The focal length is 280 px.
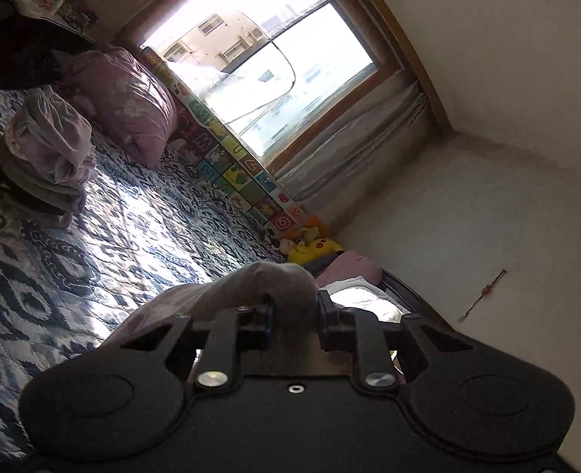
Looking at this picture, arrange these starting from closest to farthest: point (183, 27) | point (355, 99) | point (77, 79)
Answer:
point (77, 79)
point (183, 27)
point (355, 99)

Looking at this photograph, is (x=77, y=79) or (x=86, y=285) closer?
(x=86, y=285)

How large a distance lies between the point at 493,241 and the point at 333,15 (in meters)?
1.92

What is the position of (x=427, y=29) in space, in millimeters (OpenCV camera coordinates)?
(926, -1412, 1381)

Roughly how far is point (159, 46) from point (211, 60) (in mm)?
369

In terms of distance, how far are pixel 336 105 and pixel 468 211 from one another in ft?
3.89

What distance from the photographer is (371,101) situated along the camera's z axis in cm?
193.2

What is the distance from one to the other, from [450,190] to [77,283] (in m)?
2.11

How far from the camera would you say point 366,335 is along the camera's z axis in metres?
0.08

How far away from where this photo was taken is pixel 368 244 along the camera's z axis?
1996mm

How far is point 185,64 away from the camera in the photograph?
1.47 m

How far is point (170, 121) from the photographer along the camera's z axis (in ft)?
4.38

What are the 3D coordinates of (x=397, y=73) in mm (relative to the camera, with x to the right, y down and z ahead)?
(849, -1299, 1885)

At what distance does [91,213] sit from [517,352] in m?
1.74

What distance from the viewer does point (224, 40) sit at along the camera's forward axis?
58.89 inches

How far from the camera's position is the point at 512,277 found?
1161mm

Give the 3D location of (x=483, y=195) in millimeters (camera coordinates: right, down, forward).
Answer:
(1292, -272, 1566)

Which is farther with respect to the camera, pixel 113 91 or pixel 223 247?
pixel 223 247

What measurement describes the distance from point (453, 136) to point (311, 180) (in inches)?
52.42

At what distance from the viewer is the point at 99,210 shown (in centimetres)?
65.3

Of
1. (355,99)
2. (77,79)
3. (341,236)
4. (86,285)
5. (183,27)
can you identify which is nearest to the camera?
(86,285)

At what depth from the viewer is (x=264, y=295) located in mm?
132

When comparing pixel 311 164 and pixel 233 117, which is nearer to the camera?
pixel 233 117
